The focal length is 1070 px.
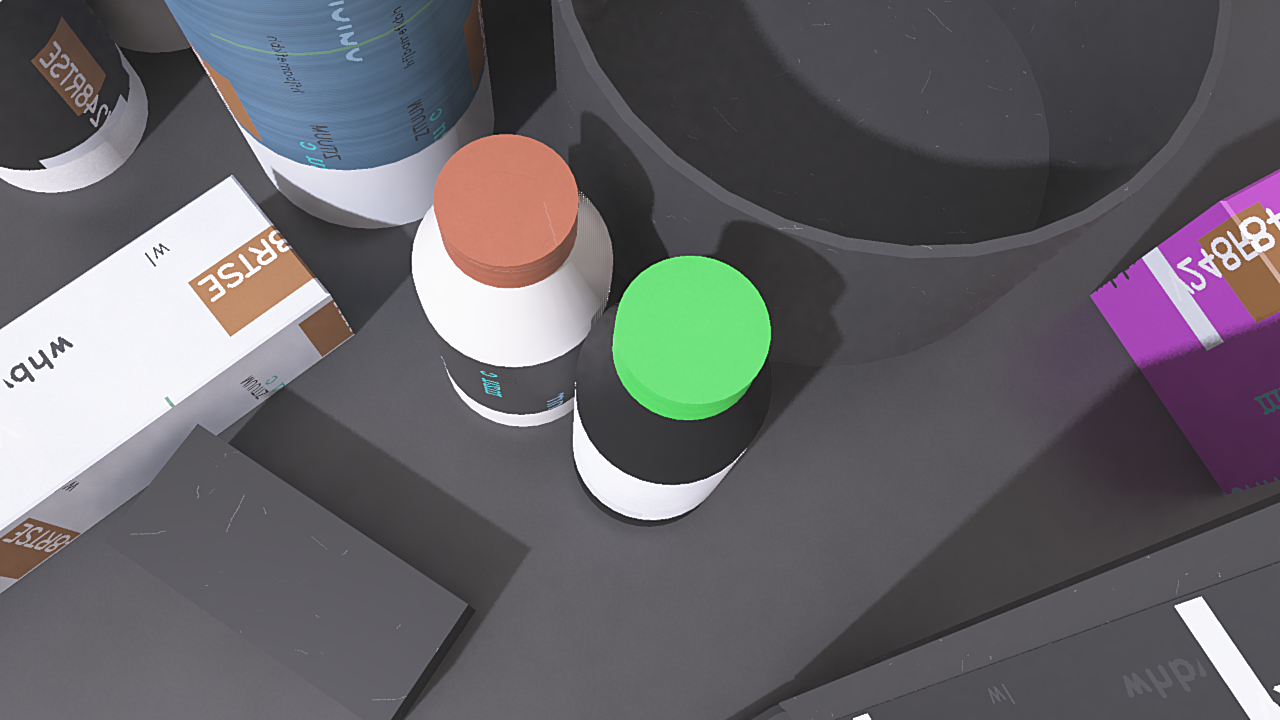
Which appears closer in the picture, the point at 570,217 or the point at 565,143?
the point at 570,217

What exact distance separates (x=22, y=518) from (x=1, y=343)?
0.046 meters

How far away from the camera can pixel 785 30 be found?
1.176ft

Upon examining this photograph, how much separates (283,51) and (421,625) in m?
0.144

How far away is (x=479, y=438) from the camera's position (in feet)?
1.036

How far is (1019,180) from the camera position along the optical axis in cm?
34.8

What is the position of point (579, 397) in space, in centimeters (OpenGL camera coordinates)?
(-1.3, -0.8, -23.6)

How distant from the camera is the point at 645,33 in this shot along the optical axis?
354 mm

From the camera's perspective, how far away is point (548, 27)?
1.171 ft

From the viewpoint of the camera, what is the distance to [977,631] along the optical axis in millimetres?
234

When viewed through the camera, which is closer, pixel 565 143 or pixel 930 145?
pixel 565 143

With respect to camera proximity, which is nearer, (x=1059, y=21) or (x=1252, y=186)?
(x=1252, y=186)

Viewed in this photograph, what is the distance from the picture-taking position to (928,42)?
361 millimetres

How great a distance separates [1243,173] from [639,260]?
21.2 cm

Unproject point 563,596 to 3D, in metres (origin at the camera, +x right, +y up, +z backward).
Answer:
(-0.022, -0.067, -0.305)

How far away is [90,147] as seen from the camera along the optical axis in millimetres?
316

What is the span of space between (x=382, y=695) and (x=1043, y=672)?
0.515 ft
